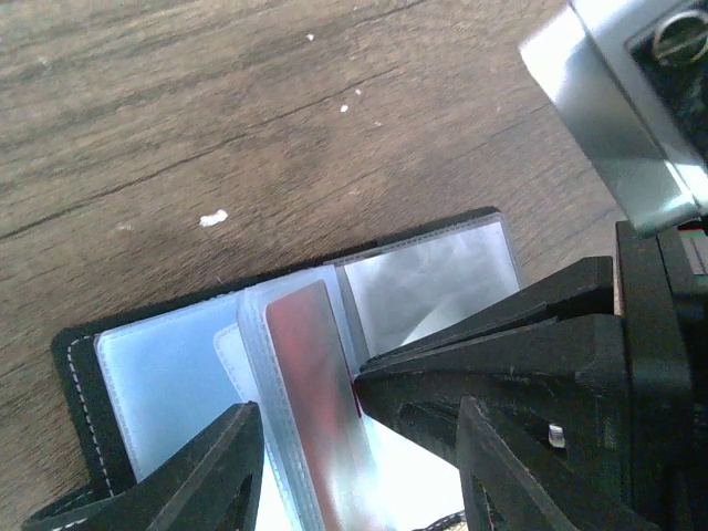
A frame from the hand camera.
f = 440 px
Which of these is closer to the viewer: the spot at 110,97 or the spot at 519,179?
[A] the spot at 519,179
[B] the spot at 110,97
[B] the spot at 110,97
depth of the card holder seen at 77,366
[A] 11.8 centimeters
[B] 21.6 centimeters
[A] 11.8 centimeters
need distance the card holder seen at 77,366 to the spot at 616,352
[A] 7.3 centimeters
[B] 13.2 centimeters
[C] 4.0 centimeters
[B] 13.2 centimeters
